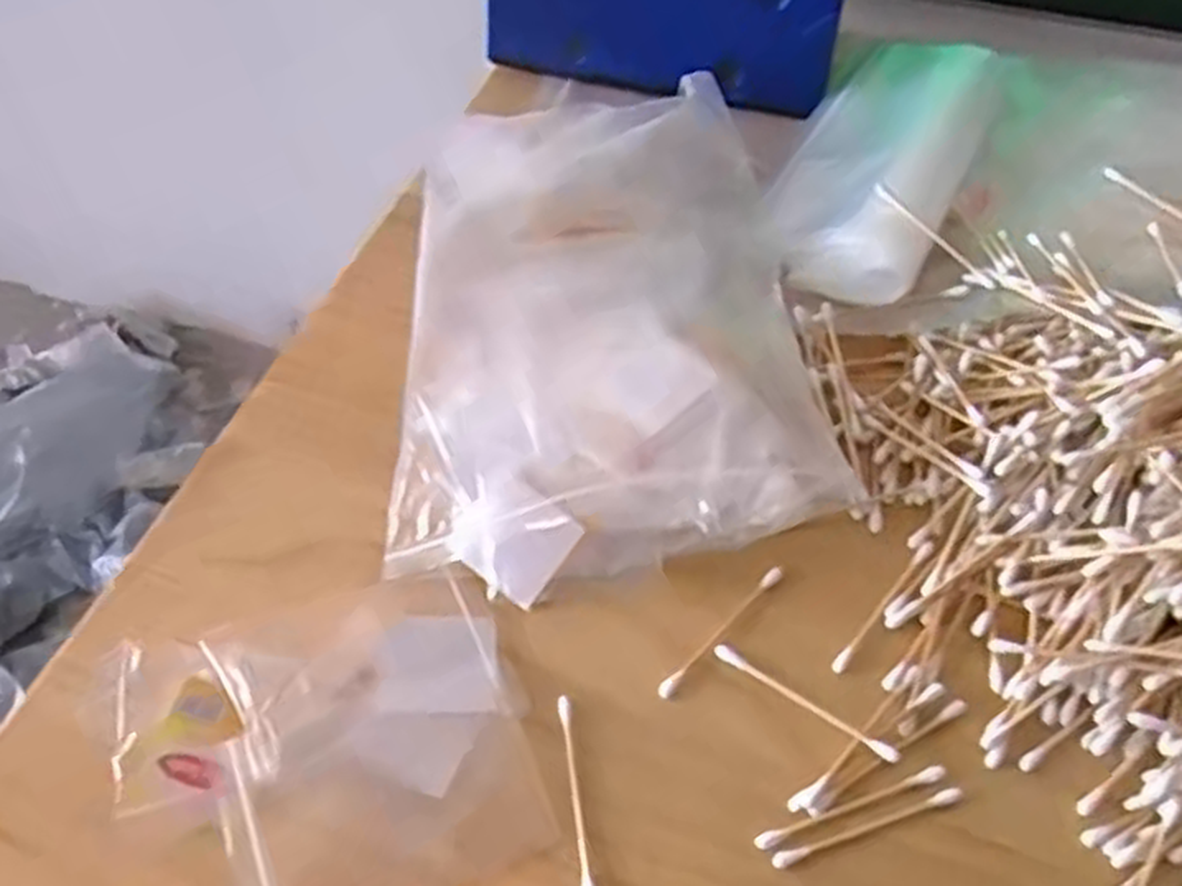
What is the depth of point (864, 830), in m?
0.310
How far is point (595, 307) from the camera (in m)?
0.391
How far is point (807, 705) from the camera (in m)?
0.333
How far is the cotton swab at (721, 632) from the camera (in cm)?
35.3
